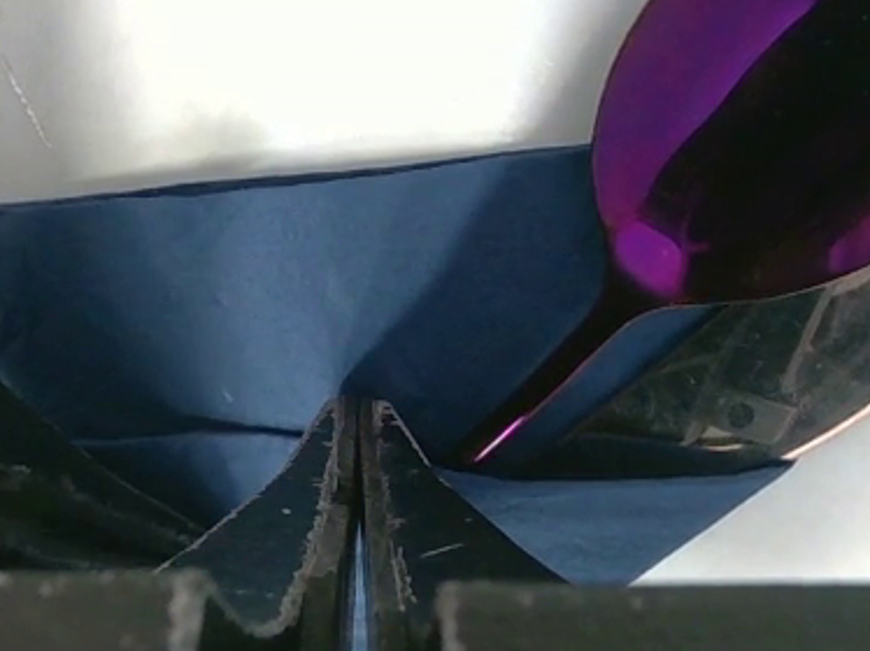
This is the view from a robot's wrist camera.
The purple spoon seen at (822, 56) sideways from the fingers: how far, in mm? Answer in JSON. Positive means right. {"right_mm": 51}
